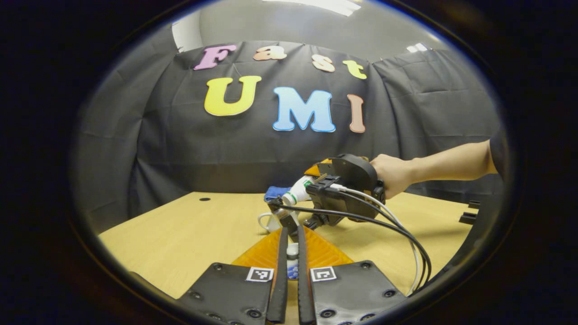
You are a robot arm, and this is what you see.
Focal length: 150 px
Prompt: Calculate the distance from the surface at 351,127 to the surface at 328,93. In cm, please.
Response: 31.7 centimetres

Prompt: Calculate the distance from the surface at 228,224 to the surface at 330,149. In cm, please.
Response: 69.9 centimetres

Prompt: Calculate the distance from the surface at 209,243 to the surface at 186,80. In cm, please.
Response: 114.0 centimetres

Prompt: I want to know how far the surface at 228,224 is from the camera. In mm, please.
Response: 399 millimetres

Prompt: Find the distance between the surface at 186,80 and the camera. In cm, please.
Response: 65.8 centimetres

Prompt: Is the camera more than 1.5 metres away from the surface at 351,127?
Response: no

